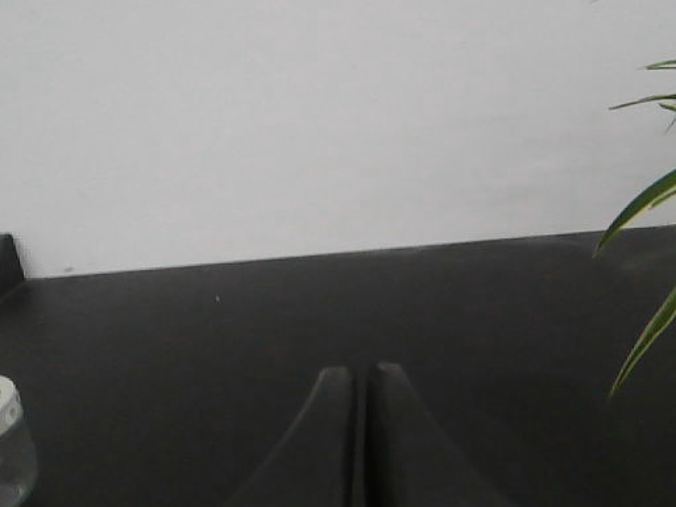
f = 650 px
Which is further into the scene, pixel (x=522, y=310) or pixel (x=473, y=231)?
pixel (x=473, y=231)
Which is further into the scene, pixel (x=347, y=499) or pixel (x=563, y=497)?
pixel (x=563, y=497)
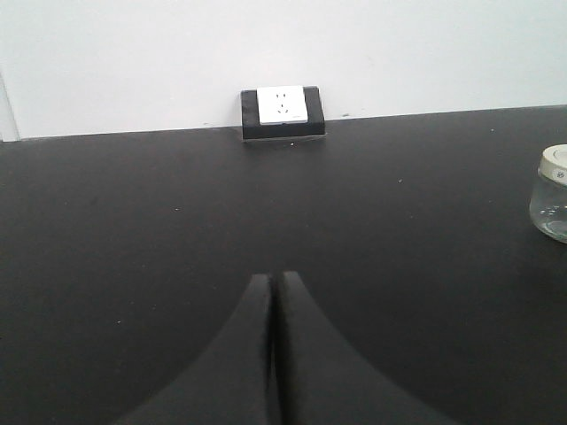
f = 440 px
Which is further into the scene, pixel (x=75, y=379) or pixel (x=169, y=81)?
pixel (x=169, y=81)
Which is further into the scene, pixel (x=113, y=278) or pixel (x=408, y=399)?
pixel (x=113, y=278)
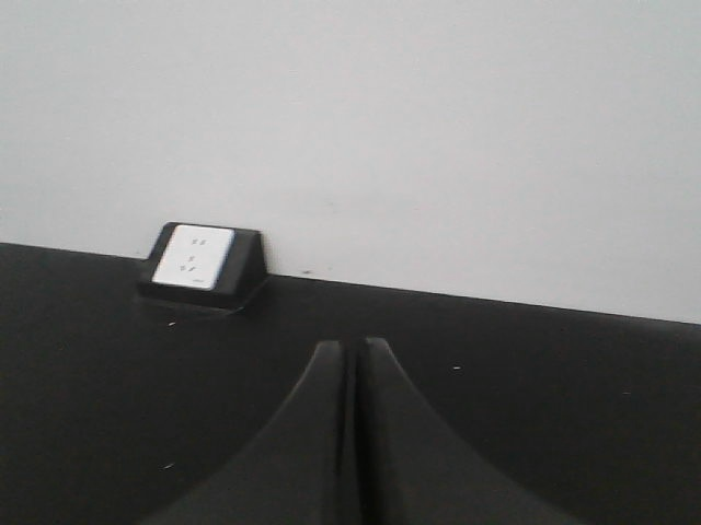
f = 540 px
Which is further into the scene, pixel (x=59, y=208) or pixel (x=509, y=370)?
pixel (x=59, y=208)
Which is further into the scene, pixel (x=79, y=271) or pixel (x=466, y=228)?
pixel (x=79, y=271)
